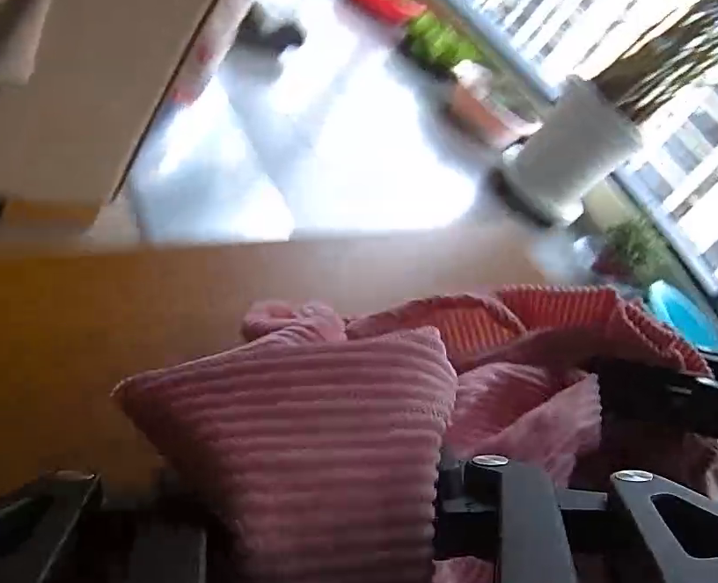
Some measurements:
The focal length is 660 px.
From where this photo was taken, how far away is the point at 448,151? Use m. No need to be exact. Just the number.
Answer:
2.0
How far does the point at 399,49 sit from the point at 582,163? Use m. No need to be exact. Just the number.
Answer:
0.9
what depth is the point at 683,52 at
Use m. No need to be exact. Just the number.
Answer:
1.7
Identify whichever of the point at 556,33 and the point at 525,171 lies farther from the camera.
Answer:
point at 556,33
